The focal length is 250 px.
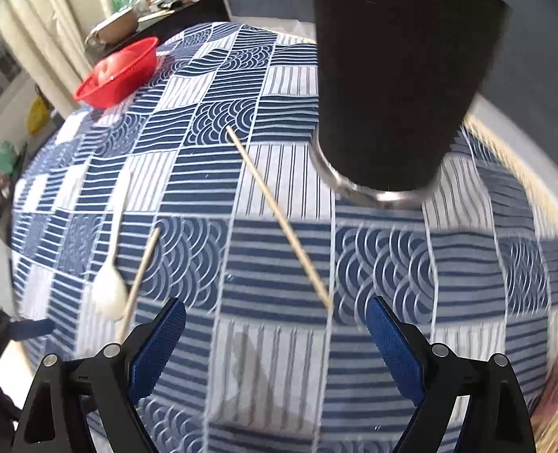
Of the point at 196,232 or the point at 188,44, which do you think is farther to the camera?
the point at 188,44

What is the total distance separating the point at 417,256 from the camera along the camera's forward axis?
0.500ft

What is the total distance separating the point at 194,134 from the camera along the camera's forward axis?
0.233 metres

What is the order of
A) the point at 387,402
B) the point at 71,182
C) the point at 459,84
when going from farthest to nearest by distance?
the point at 71,182 → the point at 387,402 → the point at 459,84

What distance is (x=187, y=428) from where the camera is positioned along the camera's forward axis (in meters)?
0.120

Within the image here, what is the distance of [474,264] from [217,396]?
208 mm

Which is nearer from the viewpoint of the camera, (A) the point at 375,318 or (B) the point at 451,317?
(A) the point at 375,318

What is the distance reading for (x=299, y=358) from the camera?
137mm

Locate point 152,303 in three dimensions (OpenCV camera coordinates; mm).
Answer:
(-96, 59, 164)

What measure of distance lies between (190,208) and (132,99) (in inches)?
10.26

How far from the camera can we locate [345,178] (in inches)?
6.81

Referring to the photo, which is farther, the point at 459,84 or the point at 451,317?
the point at 451,317

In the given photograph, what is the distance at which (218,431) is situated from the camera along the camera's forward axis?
11.9 cm

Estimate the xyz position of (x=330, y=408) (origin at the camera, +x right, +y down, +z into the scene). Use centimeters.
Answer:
(3.3, 11.3, 12.0)

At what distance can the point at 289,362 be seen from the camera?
0.137 meters

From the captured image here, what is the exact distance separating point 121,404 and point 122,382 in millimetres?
11

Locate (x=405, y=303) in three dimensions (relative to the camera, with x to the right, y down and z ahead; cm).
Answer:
(8.4, 5.0, 14.1)

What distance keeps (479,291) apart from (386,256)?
0.277ft

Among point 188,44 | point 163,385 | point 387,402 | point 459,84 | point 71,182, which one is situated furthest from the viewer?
point 188,44

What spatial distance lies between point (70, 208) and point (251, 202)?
239 millimetres

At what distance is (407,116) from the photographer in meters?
0.102

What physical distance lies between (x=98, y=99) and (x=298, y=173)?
0.349 meters

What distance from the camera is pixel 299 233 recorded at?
0.172 m
